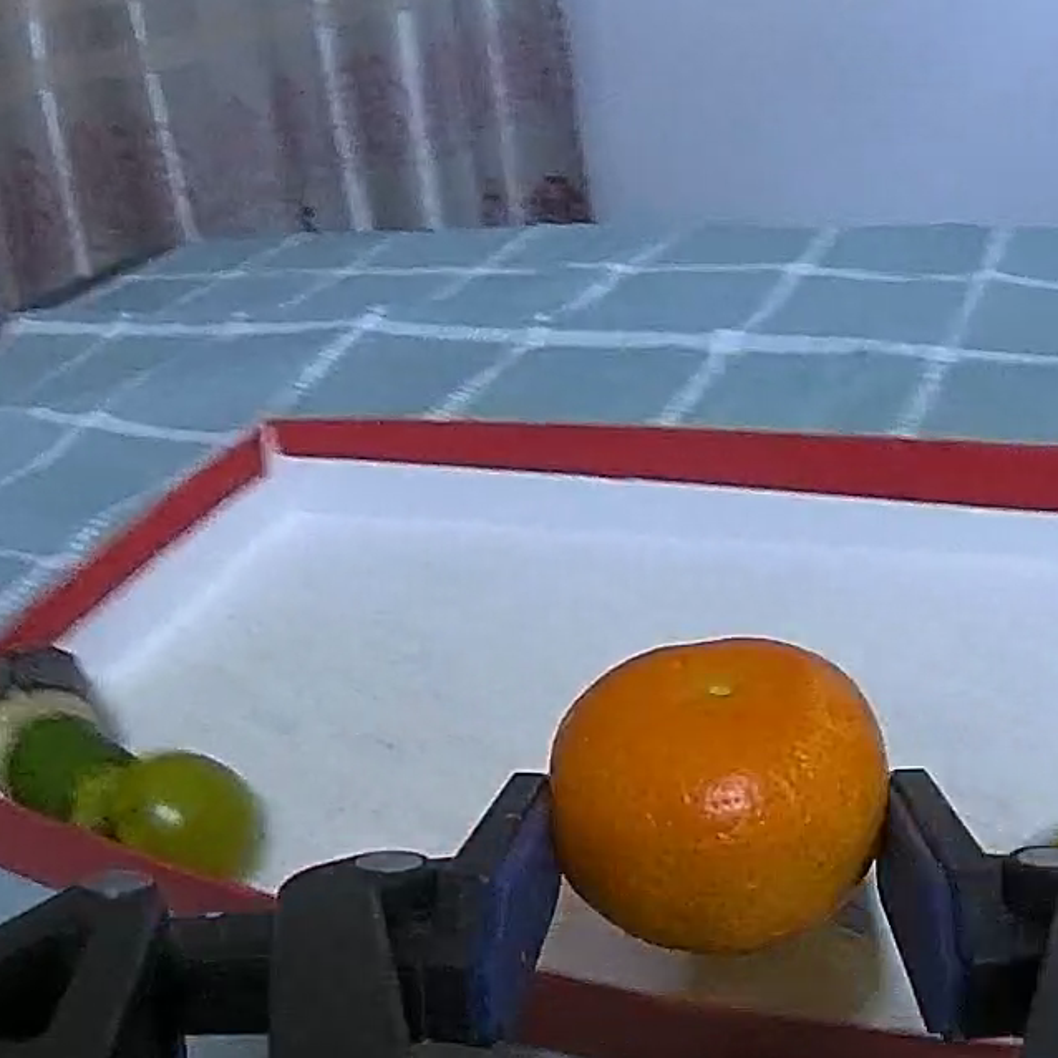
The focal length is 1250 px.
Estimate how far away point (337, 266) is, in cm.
70.6
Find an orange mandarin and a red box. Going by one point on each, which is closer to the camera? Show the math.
Orange mandarin: pixel (715, 793), depth ~ 12.2 cm
Red box: pixel (732, 446), depth ~ 36.4 cm
Comparison: 12.2 < 36.4
Answer: orange mandarin
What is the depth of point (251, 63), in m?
1.073
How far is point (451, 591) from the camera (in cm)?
36.1
